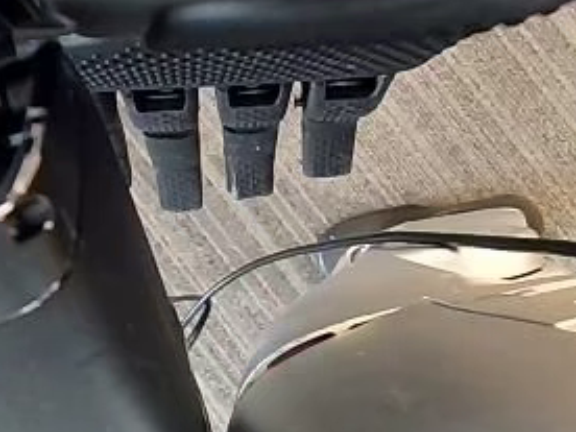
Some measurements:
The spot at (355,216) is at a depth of 65.5 cm.
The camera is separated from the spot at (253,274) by 64.1 cm.
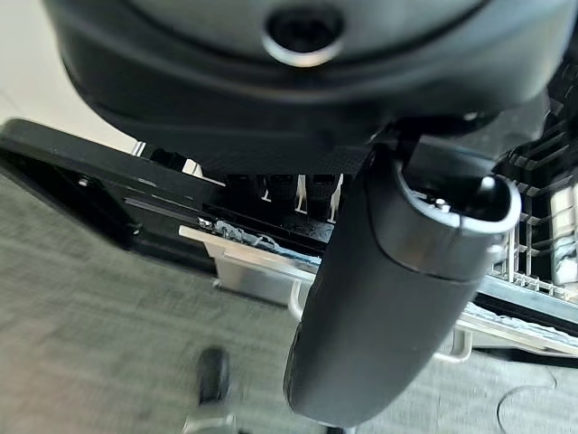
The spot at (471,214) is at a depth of 6.2 cm.
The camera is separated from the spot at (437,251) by 6.1 cm.
